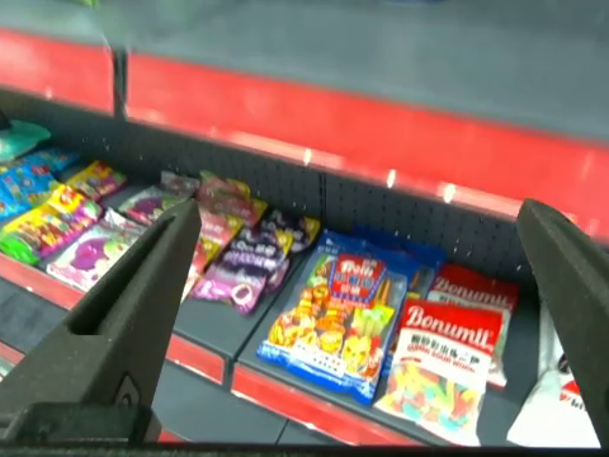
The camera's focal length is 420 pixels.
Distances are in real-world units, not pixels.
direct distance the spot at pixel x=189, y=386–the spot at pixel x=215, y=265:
0.388 m
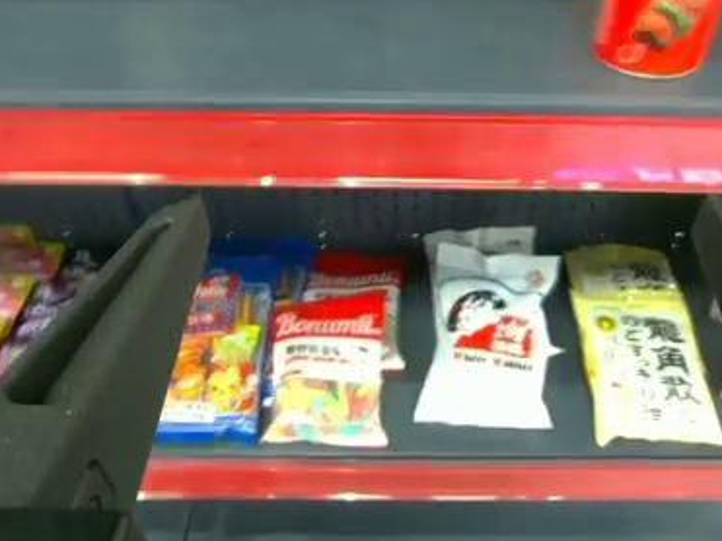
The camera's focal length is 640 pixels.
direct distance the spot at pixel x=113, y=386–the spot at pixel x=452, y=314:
0.636 m
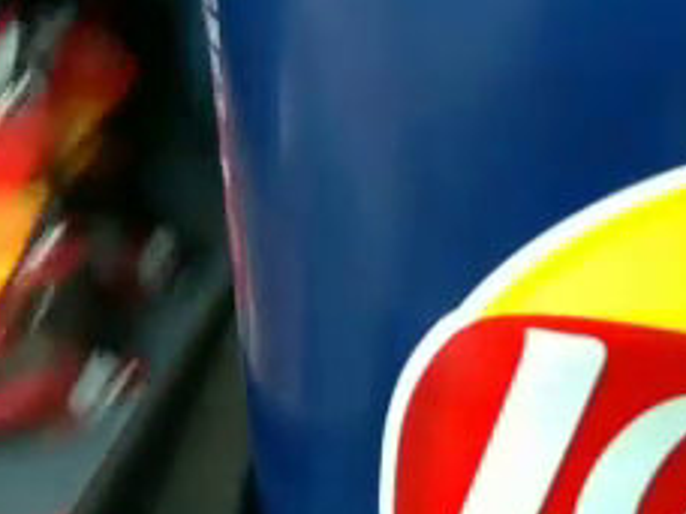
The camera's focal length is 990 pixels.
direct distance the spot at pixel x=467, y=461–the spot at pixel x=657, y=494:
0.014 m
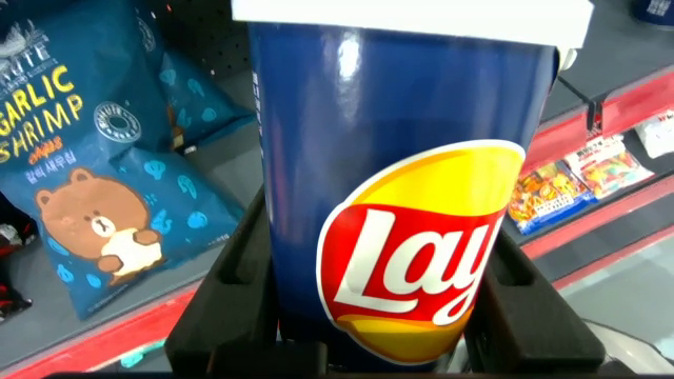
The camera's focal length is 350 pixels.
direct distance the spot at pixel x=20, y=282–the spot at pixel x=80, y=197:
0.224 m
